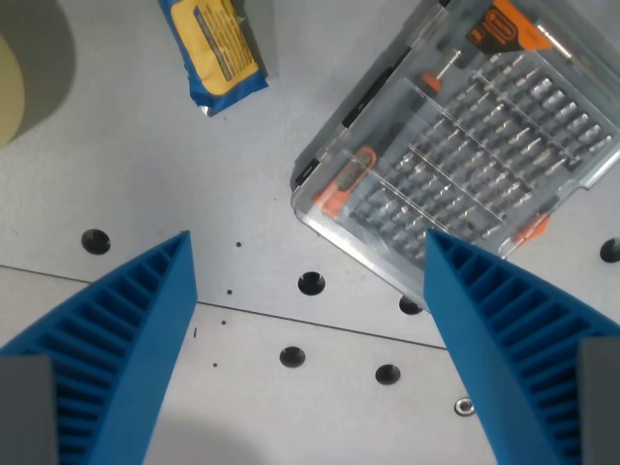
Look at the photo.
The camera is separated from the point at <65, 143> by 0.346 metres.
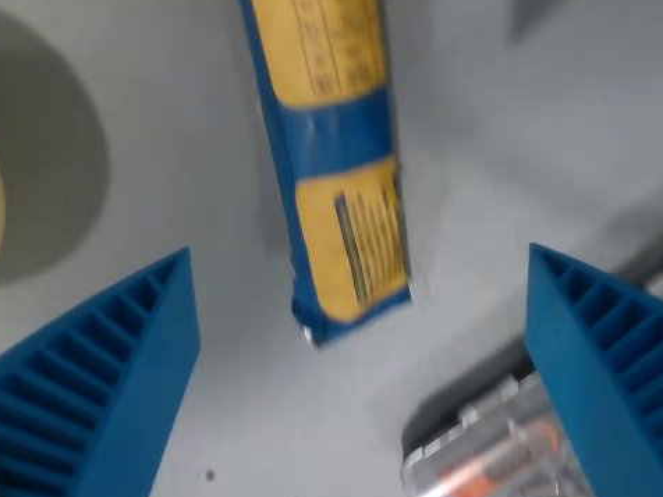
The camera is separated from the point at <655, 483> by 0.101 metres.
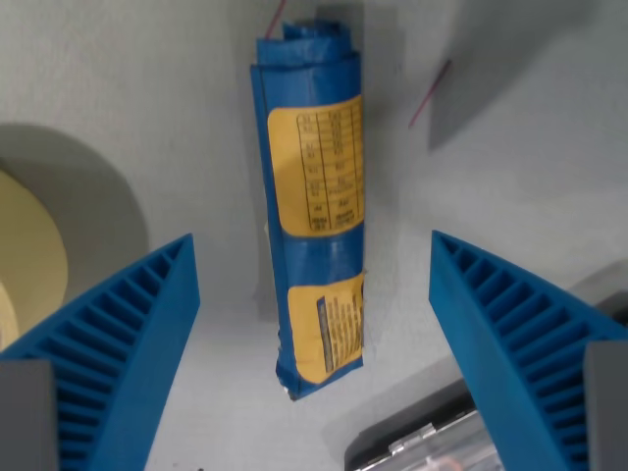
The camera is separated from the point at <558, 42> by 0.221 metres.
